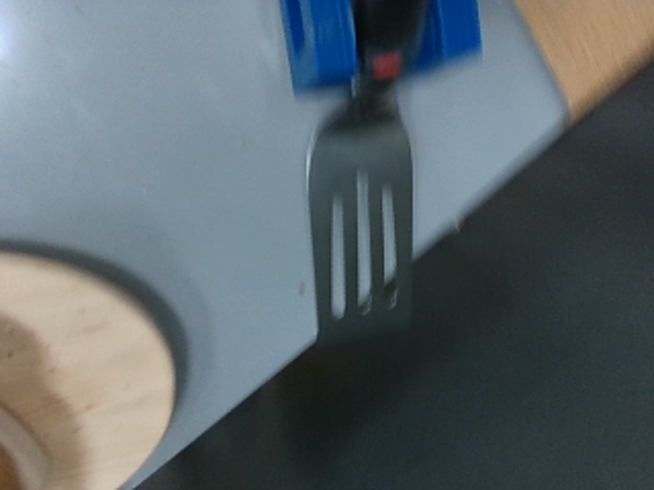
At which pixel can you see a slotted metal spatula, and how far away, in cm? Format: JSON
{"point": [364, 225], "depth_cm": 25}
